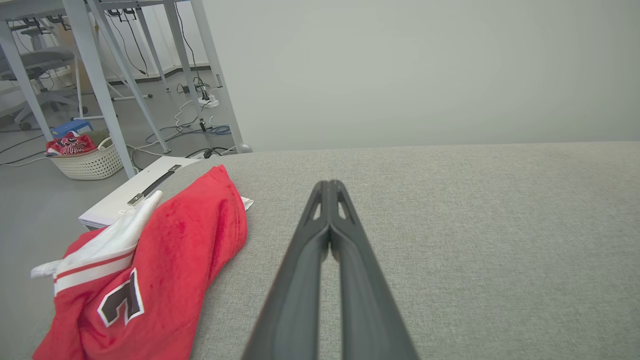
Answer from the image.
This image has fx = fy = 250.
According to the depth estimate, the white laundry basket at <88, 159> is one hundred four centimetres from the camera.
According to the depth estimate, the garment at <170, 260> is twenty-two centimetres from the camera.
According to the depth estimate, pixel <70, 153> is one hundred three centimetres from the camera.
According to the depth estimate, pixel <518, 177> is thirty-five centimetres from the camera.
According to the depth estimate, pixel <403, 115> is sixty-four centimetres from the camera.
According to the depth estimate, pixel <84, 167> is one hundred five centimetres from the camera.
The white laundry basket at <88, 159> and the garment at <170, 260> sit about one hundred twenty-one centimetres from each other.
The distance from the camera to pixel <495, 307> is twenty-one centimetres.
